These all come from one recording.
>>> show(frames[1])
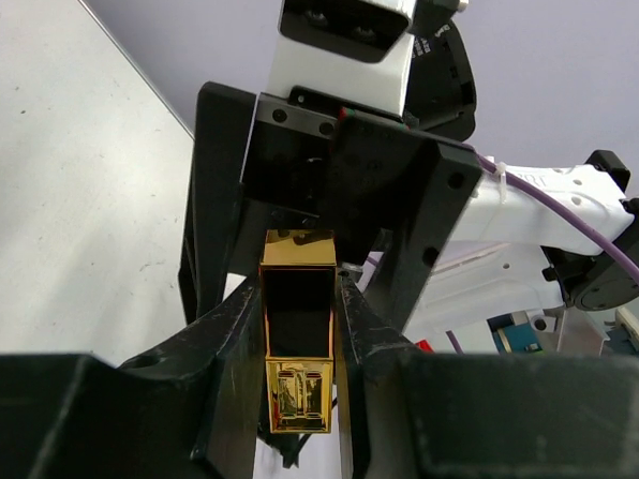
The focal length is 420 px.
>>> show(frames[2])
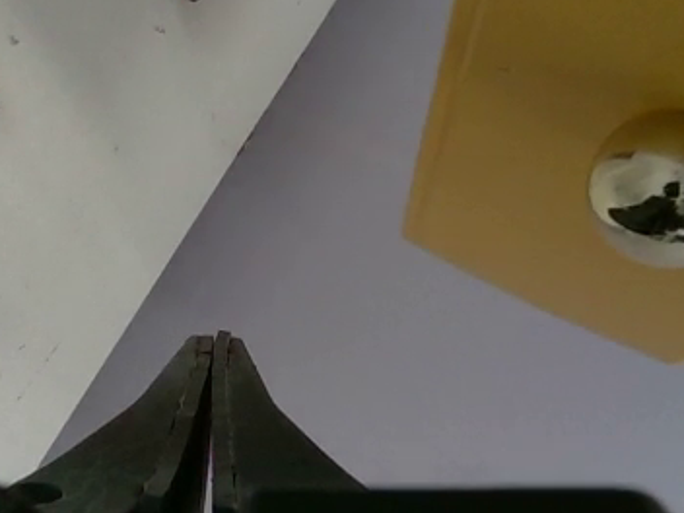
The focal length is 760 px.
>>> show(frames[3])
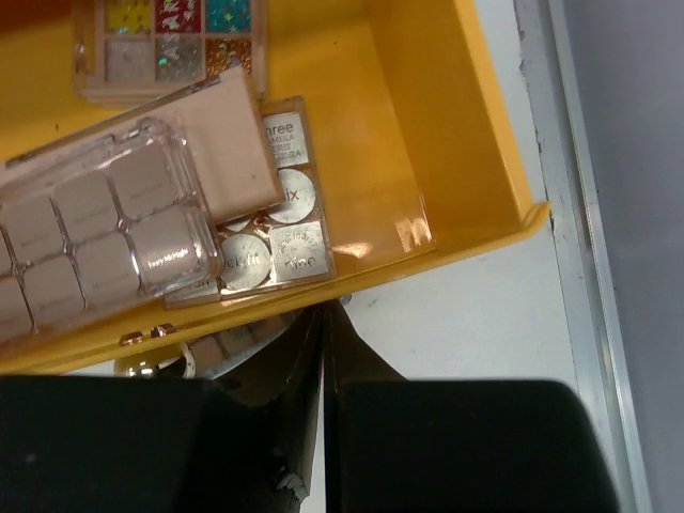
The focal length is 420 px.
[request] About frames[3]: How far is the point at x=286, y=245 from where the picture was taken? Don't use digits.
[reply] one hundred fifty-five millimetres
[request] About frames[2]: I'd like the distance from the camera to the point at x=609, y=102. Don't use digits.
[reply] one hundred twenty-one millimetres
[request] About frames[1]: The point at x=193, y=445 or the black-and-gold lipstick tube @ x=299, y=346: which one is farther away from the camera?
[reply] the black-and-gold lipstick tube @ x=299, y=346
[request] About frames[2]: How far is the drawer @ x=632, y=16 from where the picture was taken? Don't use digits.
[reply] one hundred three millimetres
